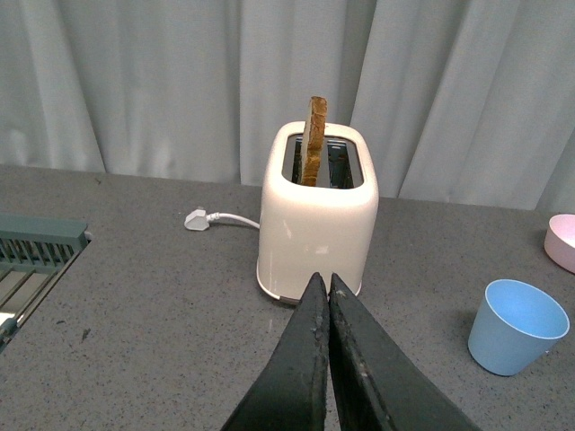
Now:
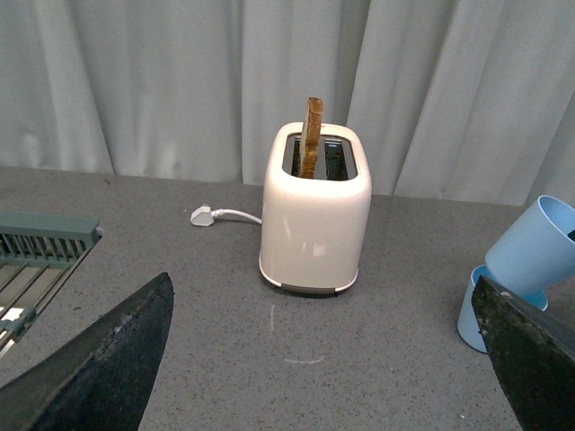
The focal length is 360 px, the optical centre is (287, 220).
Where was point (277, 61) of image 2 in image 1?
[277, 55]
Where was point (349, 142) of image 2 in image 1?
[354, 144]
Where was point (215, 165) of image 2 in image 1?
[211, 165]
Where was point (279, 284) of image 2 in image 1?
[278, 296]
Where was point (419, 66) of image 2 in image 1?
[428, 63]
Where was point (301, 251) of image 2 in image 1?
[301, 264]
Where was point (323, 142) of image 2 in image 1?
[326, 143]
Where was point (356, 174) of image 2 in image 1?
[362, 181]
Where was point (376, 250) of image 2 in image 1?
[381, 258]
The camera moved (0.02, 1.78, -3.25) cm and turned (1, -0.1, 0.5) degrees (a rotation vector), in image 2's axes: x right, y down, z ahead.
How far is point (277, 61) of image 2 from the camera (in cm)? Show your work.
Match in image 1: (277, 55)
Lens distortion: small
Corrected for the turn = (277, 55) rotated by (-1, 0.1, -0.5) degrees = (276, 63)
Parallax in y = 63 - 61 = 2 px, too small to triangulate
Estimated depth: about 59.7 cm
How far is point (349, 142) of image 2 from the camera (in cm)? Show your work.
Match in image 1: (354, 144)
Lens distortion: small
Corrected for the turn = (354, 144) rotated by (-1, 0.1, -0.5) degrees = (354, 150)
Parallax in y = 150 - 142 = 8 px, too small to triangulate
Estimated depth: about 50.1 cm
